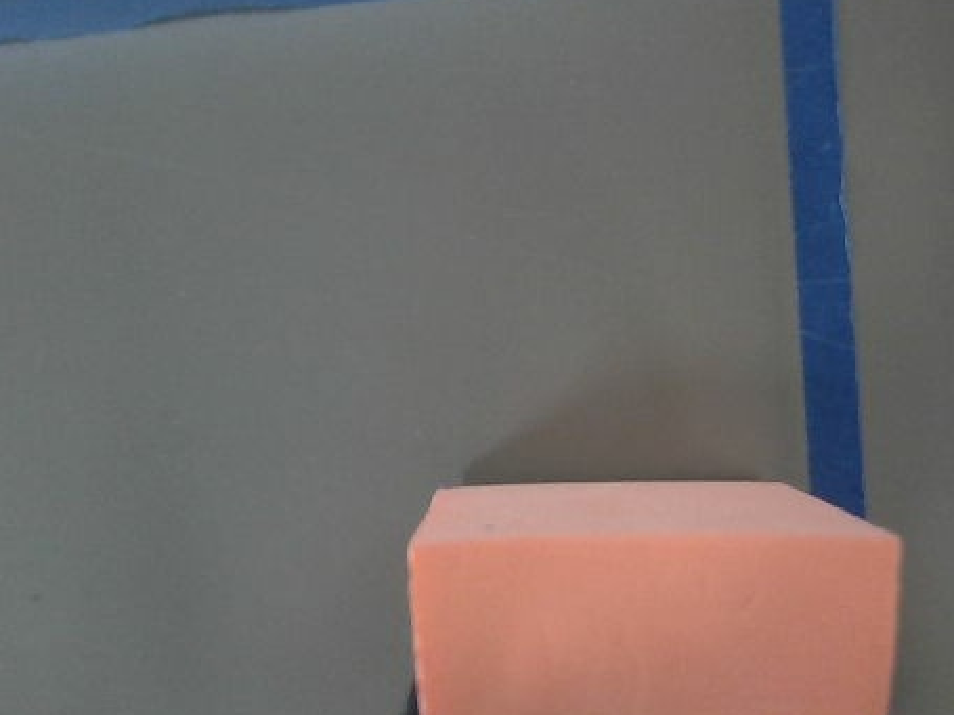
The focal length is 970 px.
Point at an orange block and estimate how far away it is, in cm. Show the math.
Pixel: (653, 661)
Edges: (418, 679), (890, 679)
Size in the image = 890 − 418 = 472 px
Actual size ≈ 5.8 cm
Distance = focal length × actual size / size in the image = 970 × 5.8 / 472 = 11.9 cm
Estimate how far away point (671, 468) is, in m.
0.18
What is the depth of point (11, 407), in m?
0.19
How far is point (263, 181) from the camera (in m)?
0.18
